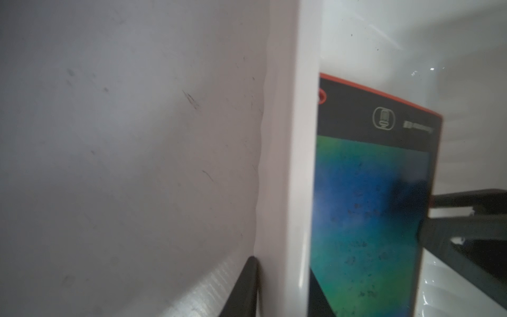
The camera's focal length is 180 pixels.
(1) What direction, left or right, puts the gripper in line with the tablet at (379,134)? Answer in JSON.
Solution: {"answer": "right"}
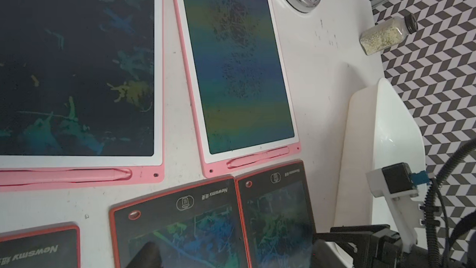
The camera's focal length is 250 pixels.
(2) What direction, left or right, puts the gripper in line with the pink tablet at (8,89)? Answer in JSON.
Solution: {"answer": "left"}
